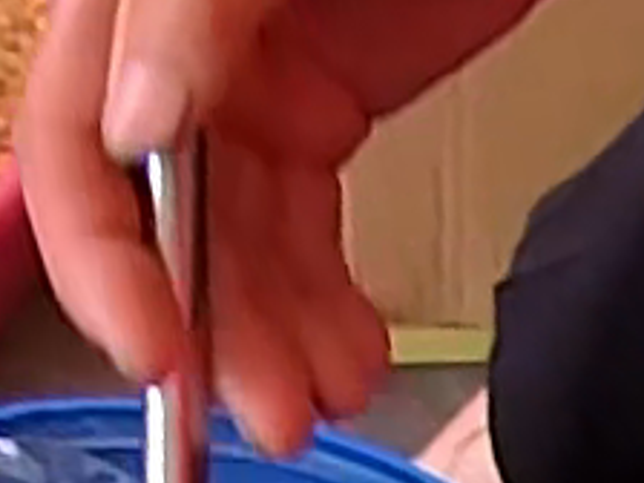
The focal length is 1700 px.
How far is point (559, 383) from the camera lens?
1.627 ft

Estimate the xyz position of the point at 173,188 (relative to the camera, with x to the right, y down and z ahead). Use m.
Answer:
(-0.023, -0.008, 0.263)

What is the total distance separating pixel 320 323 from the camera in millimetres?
286

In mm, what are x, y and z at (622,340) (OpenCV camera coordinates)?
(84, 28, 470)

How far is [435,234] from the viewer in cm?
63.8

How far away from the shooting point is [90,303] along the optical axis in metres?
0.257

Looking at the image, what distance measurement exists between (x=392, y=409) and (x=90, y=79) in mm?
465

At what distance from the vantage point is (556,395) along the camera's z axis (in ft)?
1.631

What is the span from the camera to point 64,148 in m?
0.262

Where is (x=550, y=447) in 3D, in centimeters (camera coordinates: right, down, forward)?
(6.7, 6.1, 49.7)

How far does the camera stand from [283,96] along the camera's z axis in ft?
1.014

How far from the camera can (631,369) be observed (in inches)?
18.42

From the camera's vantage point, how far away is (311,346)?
0.282 m
